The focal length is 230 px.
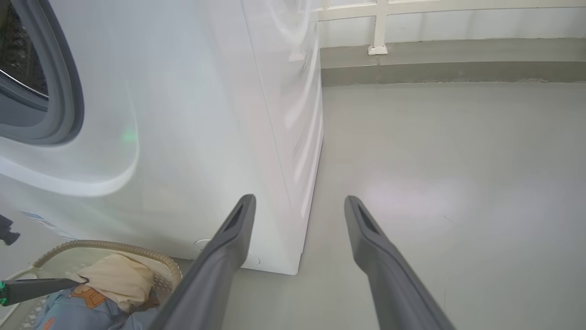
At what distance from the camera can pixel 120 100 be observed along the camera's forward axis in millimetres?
189

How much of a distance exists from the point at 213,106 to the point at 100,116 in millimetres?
139

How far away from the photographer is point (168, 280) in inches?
12.85

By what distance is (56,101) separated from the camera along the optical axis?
0.661 ft

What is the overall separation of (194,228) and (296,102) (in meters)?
0.218

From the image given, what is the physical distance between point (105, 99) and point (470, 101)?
88.2 cm

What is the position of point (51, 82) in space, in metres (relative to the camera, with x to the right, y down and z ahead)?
(-0.212, -0.071, 0.187)

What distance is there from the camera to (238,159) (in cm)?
18.8

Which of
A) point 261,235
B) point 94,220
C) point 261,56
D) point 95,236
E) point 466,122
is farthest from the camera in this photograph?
point 466,122

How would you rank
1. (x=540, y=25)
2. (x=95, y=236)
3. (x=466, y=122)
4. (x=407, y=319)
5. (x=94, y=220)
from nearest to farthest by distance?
(x=407, y=319) → (x=94, y=220) → (x=95, y=236) → (x=466, y=122) → (x=540, y=25)

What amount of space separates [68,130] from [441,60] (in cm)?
98.9

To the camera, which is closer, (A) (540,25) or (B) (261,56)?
(B) (261,56)

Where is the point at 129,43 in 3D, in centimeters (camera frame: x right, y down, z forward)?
(-10.0, -7.3, 13.4)

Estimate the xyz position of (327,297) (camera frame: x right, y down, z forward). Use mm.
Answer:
(54, 210, 354)

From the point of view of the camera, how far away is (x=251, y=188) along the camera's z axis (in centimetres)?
21.3

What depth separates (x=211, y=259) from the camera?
0.217 ft

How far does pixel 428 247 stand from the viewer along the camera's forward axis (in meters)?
0.388

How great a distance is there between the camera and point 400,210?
0.450m

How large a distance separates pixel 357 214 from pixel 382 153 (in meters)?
0.531

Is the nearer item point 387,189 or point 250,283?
point 250,283

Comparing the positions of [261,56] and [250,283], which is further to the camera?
[250,283]

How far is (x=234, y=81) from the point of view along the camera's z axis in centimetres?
15.0

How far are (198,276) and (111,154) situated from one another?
0.260m
